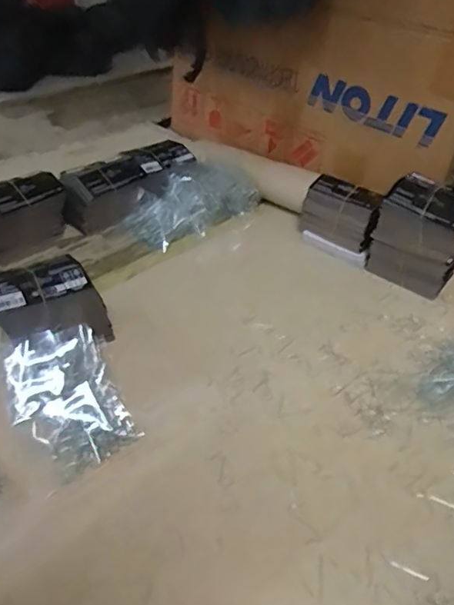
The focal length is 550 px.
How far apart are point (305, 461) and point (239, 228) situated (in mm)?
408

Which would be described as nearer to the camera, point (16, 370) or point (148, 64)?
point (16, 370)

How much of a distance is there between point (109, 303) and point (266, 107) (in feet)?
1.534

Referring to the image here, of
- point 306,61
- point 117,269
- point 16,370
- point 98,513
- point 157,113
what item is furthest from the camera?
point 157,113

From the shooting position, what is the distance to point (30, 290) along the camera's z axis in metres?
0.548

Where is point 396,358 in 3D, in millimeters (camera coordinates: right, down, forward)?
(190, 62, 624)

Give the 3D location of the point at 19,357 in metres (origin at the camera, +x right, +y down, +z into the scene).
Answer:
(-0.194, 0.050, 0.521)

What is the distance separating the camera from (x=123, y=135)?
1024mm

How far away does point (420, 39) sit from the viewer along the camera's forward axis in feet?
2.266

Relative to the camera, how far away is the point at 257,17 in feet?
2.667

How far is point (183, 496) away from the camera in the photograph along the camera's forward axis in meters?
0.467

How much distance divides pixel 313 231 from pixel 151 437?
407 mm

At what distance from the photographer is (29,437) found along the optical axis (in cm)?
48.6

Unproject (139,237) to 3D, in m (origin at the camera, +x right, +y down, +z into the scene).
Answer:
(-0.119, -0.088, 0.745)

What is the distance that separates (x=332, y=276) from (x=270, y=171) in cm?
23.2

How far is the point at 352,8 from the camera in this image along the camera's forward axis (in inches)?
27.70

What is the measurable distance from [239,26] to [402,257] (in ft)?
1.486

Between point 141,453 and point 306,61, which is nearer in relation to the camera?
point 141,453

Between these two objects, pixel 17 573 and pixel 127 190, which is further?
pixel 127 190

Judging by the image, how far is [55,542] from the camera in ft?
1.411

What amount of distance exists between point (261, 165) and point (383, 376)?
431 mm

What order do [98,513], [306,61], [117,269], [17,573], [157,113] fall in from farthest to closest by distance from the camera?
[157,113] → [306,61] → [117,269] → [98,513] → [17,573]

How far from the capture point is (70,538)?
1.424 ft
